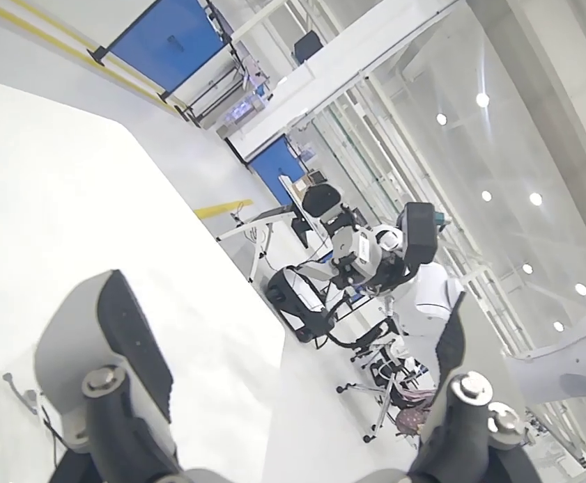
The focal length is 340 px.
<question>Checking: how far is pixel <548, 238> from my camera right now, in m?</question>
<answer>Maybe 5.147 metres.</answer>
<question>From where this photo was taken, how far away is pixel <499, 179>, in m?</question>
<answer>I'd say 5.272 metres.</answer>
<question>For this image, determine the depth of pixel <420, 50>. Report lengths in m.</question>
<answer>That's 5.252 metres.</answer>
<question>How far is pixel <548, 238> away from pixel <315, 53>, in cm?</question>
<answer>Just about 446.3 centimetres.</answer>
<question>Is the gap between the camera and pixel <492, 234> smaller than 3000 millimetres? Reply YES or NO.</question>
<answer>NO.</answer>
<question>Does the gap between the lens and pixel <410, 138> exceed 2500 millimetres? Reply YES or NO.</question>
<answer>YES.</answer>
